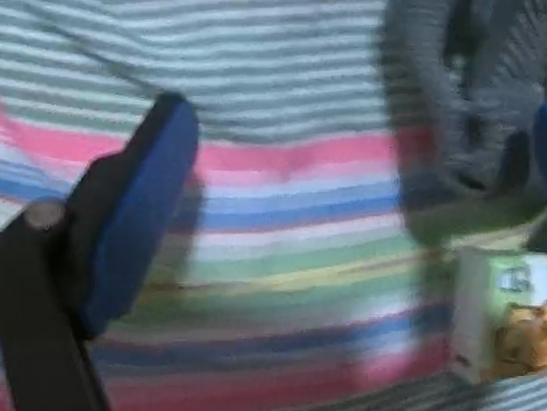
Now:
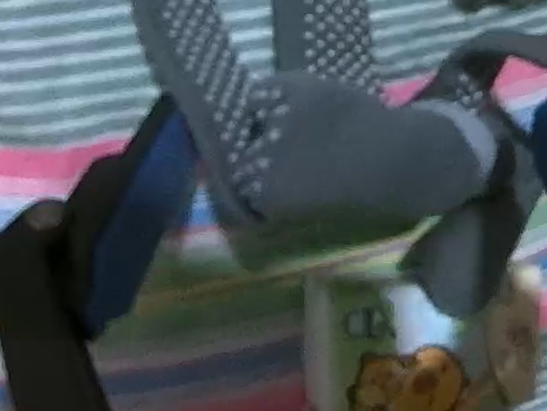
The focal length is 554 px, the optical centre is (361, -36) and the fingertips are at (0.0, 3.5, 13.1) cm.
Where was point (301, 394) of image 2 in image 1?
[447, 347]
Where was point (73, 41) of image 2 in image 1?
[301, 62]
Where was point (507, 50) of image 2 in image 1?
out of view
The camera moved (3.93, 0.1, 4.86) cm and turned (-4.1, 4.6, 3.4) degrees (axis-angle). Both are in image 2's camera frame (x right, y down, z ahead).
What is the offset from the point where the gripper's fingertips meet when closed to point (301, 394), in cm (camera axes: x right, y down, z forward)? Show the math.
Same point in image 1: (447, 347)
Lens distortion: too large to triangulate
Depth by eye ≈ 11.4 cm
Right of the camera ≈ -1.6 cm
Down from the camera ≈ 11.5 cm
Offset = (right, down, depth) - fingertips = (-1.6, 11.5, 11.4) - (0.0, 3.5, 13.1) = (-1.6, 8.0, -1.7) cm
Would the fingertips close on that exact spot? no
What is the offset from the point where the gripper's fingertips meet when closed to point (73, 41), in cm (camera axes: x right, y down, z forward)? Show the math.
Same point in image 1: (301, 62)
Lens distortion: too large to triangulate
Depth by eye ≈ 11.9 cm
Right of the camera ≈ -6.9 cm
Down from the camera ≈ 1.8 cm
Offset = (right, down, depth) - fingertips = (-6.9, 1.8, 11.9) - (0.0, 3.5, 13.1) = (-6.9, -1.7, -1.2) cm
Would the fingertips close on that exact spot? no
